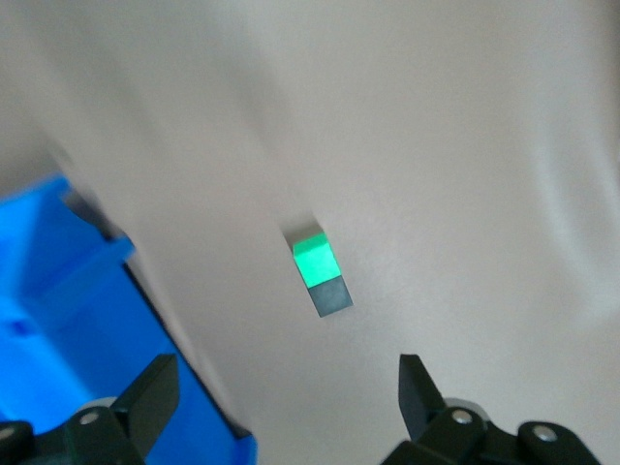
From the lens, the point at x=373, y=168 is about 360 millimetres away.
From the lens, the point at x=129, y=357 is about 301 millimetres away.
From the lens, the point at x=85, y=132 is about 341 millimetres away.
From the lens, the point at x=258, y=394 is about 433 millimetres away.
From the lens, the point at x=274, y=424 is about 448 millimetres away.
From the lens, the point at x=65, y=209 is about 309 millimetres away.
